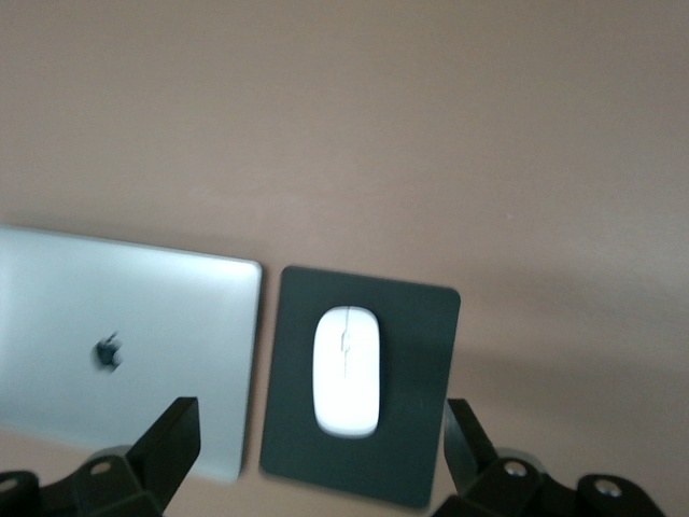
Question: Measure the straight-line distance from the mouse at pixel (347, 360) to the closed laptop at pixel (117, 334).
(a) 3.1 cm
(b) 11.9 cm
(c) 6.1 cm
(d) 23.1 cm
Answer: d

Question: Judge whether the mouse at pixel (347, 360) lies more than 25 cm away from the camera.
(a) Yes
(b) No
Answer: a

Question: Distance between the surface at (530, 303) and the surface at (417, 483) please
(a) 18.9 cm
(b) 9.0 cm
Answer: a

